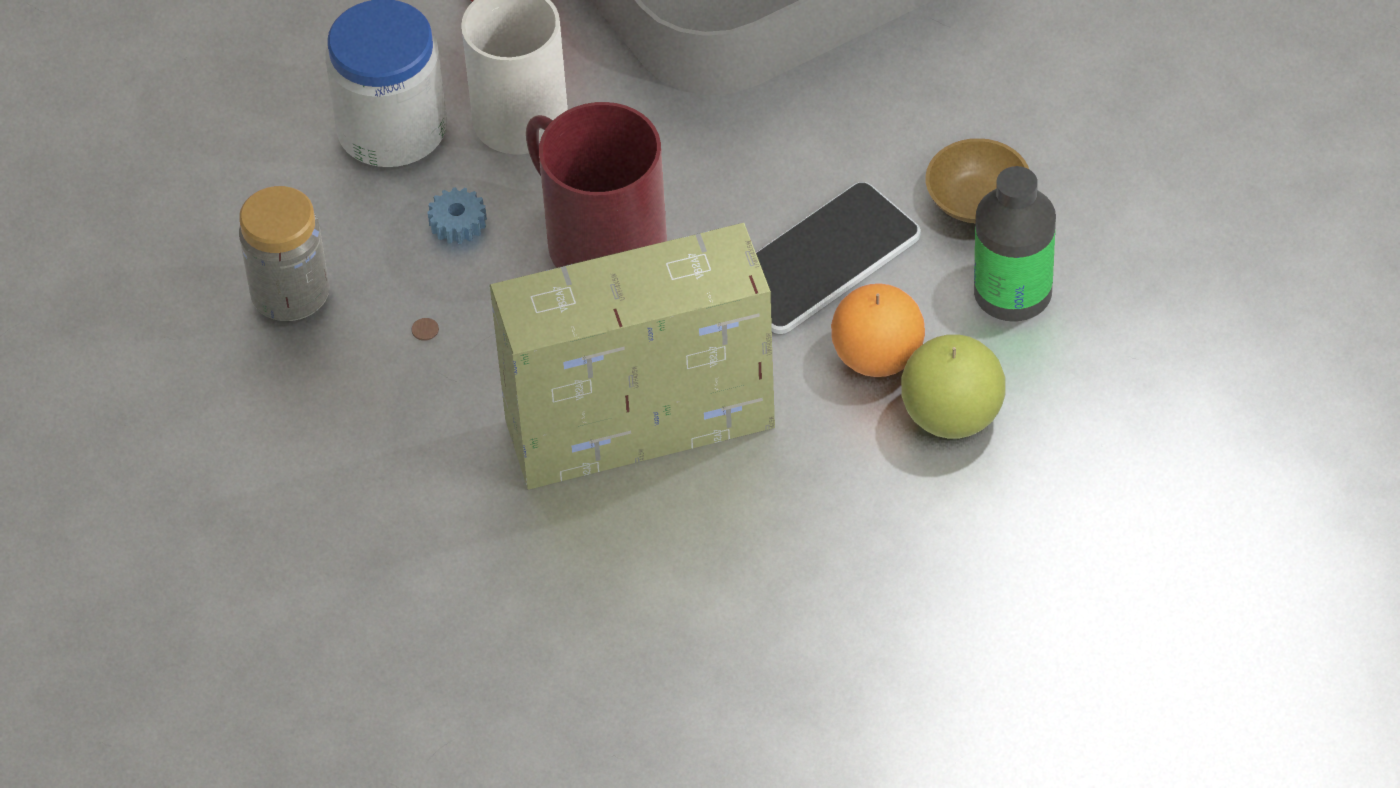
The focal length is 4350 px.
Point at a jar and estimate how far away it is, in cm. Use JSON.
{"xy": [385, 83], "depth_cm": 329.1}
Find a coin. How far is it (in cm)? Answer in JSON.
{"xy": [425, 329], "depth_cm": 327.1}
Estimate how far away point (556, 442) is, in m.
3.144
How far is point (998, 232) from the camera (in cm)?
318.8
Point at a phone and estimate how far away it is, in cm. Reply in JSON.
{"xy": [832, 252], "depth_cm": 329.4}
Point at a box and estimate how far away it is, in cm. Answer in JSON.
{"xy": [635, 355], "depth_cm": 309.1}
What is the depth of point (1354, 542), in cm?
312.7
